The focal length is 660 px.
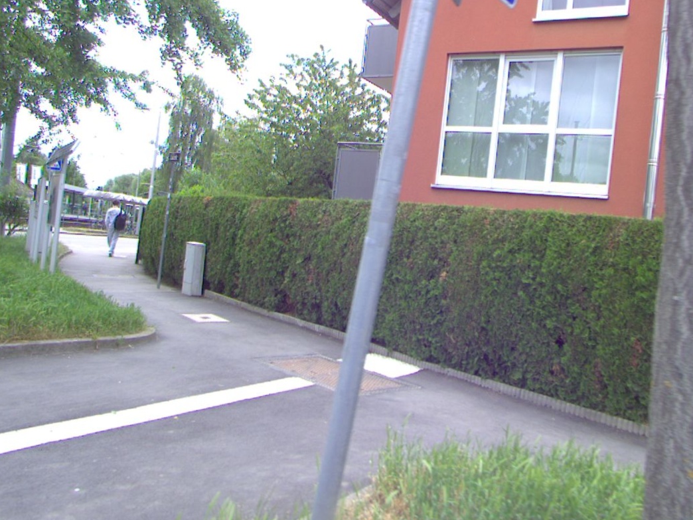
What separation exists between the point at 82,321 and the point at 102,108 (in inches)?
575

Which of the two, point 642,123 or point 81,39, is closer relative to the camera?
point 81,39

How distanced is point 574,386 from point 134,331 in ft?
15.5

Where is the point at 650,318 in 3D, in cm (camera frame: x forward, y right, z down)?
(555, 265, 49)

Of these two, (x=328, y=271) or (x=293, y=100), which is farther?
(x=293, y=100)

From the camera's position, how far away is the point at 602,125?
10.2 meters

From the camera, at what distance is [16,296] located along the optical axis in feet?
24.0

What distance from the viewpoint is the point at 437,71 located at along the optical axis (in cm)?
198

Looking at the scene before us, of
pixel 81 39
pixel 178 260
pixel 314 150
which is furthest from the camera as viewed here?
pixel 314 150

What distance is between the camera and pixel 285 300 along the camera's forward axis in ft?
34.2

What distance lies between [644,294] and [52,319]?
18.6ft

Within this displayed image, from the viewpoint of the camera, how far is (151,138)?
203 feet

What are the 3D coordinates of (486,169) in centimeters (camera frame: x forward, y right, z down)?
(1119, 243, -151)

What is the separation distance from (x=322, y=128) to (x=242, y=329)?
62.0 feet

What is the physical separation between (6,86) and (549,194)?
949cm

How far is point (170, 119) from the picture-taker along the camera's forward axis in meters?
59.7

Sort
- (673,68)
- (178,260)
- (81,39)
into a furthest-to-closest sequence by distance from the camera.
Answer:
1. (178,260)
2. (81,39)
3. (673,68)

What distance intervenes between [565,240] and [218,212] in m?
7.79

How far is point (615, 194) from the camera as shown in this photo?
31.9 ft

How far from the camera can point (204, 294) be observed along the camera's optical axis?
1284 centimetres

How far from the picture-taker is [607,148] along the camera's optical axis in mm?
10130

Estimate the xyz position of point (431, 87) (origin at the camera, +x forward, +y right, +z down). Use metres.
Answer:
(1.99, 0.26, -0.51)

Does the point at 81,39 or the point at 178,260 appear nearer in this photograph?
the point at 81,39
